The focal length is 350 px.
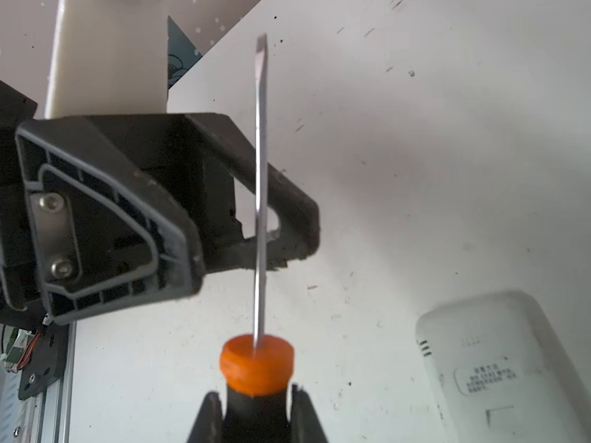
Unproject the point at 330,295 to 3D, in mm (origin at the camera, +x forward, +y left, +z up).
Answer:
(264, -24, -50)

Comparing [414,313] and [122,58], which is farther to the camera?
[414,313]

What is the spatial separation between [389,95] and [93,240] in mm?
276

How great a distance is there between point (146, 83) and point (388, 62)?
0.259m

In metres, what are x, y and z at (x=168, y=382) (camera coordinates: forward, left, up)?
(0.301, 0.111, -0.130)

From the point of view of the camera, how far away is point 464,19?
31.4cm

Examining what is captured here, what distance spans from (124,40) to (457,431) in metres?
0.222

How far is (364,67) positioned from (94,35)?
10.95 inches

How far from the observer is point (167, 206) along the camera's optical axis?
0.081 meters

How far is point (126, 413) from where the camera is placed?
0.309 meters

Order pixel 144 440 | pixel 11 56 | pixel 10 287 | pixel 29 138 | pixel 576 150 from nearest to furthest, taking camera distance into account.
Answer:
1. pixel 29 138
2. pixel 10 287
3. pixel 576 150
4. pixel 144 440
5. pixel 11 56

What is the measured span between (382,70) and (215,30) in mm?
382

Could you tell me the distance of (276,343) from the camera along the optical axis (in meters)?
0.087

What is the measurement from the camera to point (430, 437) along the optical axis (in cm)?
20.1

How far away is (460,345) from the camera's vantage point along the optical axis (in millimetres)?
198

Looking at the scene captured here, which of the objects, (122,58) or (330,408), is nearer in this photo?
(122,58)

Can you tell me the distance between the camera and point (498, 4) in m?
0.303

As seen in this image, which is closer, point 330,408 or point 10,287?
point 10,287

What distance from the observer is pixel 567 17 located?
0.881ft

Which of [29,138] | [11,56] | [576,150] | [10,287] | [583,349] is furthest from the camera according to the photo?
[11,56]

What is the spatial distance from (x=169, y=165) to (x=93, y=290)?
2.38 inches

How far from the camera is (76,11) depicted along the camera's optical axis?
114 millimetres

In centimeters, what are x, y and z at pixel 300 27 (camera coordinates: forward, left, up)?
(43.9, -0.4, 23.0)
